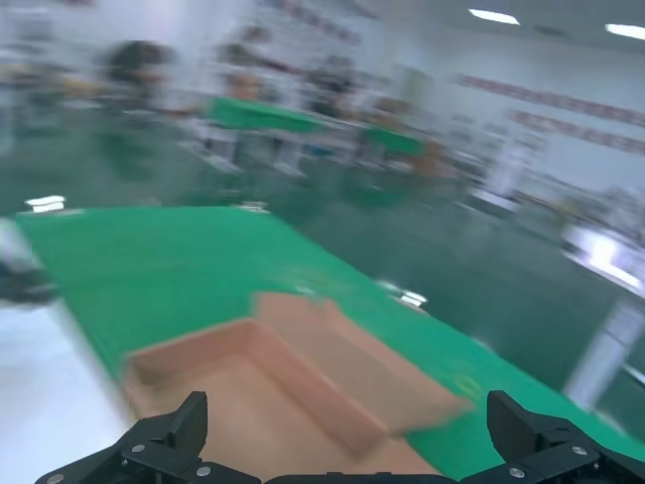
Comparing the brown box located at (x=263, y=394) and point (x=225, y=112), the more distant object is point (x=225, y=112).
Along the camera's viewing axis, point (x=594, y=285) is three hundred sixteen centimetres out.
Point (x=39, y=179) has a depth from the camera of two hundred seventy-three centimetres.
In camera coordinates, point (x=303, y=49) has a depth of four hundred sixty-seven centimetres.
